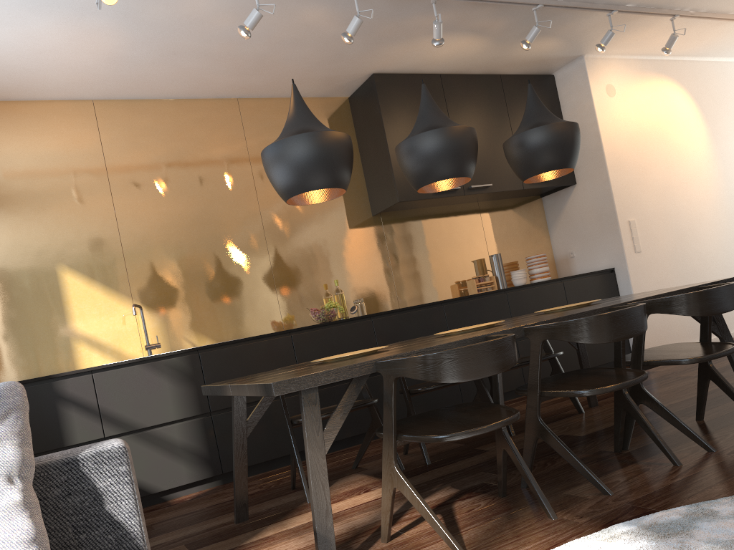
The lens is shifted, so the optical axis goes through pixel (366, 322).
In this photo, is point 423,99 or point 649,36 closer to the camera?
point 423,99

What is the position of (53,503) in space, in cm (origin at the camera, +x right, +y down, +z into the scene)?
(-66, 38, 133)

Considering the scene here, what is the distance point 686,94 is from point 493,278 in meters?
2.73

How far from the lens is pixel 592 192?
19.0ft

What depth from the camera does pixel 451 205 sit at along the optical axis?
5.86 m

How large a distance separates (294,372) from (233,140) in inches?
120

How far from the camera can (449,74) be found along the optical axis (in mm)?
5400

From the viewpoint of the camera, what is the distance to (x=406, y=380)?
4.66m

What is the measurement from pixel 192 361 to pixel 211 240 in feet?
3.97

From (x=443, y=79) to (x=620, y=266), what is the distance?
2.27m

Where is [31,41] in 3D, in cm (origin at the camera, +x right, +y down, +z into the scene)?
(-193, -161, 363)

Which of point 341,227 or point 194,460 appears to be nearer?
point 194,460

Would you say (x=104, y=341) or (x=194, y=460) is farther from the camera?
(x=104, y=341)

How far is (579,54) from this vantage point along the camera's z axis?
5590 mm

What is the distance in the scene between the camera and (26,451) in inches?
49.5

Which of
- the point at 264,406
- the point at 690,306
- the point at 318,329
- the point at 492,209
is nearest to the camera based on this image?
the point at 690,306

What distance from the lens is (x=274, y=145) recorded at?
8.75ft

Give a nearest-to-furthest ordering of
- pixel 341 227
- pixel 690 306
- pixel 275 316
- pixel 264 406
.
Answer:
1. pixel 690 306
2. pixel 264 406
3. pixel 275 316
4. pixel 341 227

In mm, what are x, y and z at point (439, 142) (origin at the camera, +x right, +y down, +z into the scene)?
(335, -841, 2950)

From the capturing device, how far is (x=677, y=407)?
11.8 feet

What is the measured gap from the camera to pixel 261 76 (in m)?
4.72

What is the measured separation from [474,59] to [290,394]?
10.3 ft

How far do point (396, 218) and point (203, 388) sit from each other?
305 centimetres
